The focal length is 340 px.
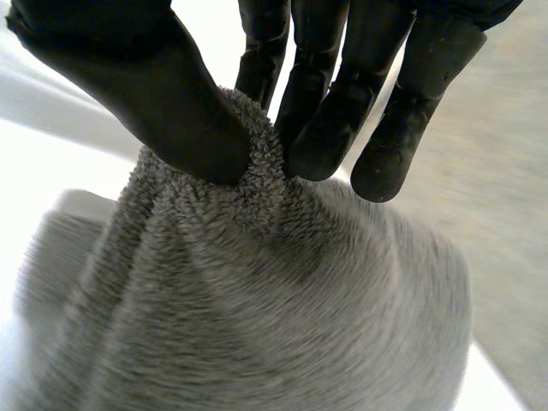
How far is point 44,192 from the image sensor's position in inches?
15.13

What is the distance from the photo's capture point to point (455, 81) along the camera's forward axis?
0.720 meters

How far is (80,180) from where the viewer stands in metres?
0.420

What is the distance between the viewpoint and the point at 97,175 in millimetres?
437

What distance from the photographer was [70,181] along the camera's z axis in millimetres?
410

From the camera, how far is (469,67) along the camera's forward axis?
70.3 centimetres
